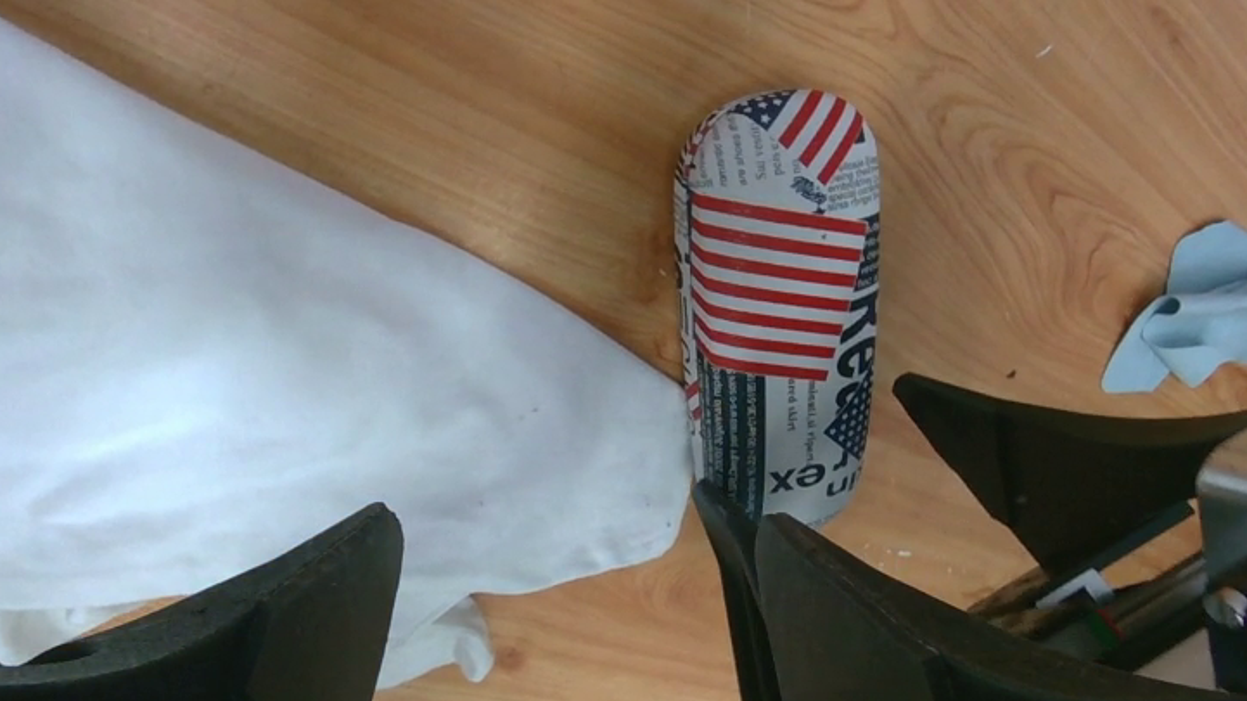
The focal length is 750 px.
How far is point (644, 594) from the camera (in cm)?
31.5
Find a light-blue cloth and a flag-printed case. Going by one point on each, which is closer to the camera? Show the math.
Light-blue cloth: pixel (1225, 312), depth: about 33.5 cm
Flag-printed case: pixel (777, 194), depth: about 21.4 cm
Depths: 21.4 < 33.5
Closer: flag-printed case
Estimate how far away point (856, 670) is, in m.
0.094
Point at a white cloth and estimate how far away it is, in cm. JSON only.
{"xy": [165, 359], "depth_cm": 18.1}
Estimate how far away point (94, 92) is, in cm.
15.2
